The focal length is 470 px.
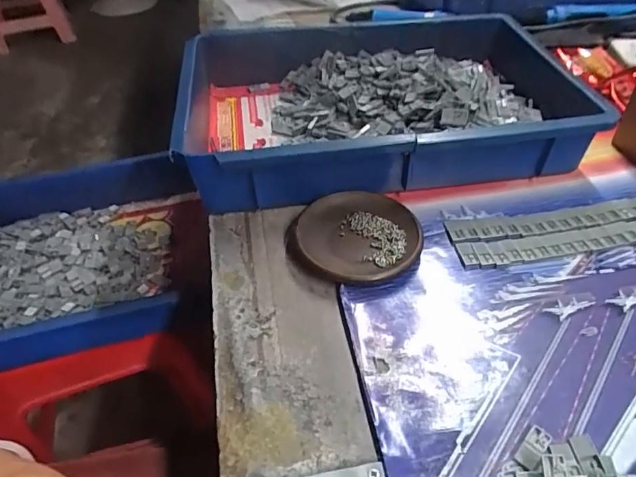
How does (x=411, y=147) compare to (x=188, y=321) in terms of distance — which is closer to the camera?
(x=411, y=147)

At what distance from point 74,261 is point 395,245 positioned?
458 mm

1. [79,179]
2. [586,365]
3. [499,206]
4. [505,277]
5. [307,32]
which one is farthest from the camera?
[79,179]

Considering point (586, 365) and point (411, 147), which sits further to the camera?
point (411, 147)

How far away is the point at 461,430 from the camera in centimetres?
31.0

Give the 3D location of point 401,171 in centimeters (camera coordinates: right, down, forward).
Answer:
(8.2, -6.6, 45.4)

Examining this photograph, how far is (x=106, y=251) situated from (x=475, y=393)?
529mm

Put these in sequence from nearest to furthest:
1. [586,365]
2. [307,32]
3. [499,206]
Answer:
[586,365] < [499,206] < [307,32]

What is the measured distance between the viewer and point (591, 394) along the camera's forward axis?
321 millimetres

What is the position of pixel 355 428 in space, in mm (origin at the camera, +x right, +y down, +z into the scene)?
(25, 127, 315)

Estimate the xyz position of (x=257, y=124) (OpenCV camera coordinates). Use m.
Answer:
(-0.074, -0.142, 0.597)

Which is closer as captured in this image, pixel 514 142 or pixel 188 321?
pixel 514 142

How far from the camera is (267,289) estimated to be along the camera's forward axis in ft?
1.341

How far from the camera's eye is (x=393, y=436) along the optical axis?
0.305m

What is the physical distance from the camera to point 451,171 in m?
0.464

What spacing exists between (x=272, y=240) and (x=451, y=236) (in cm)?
16.9

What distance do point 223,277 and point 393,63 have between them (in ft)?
1.173

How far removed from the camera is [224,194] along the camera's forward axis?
17.72 inches

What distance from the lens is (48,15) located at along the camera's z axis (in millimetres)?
2417

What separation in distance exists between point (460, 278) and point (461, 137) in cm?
13.1

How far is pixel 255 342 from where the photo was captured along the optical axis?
369mm

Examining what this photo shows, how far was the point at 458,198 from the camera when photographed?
48.0 centimetres

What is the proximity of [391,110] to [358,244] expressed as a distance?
0.209m
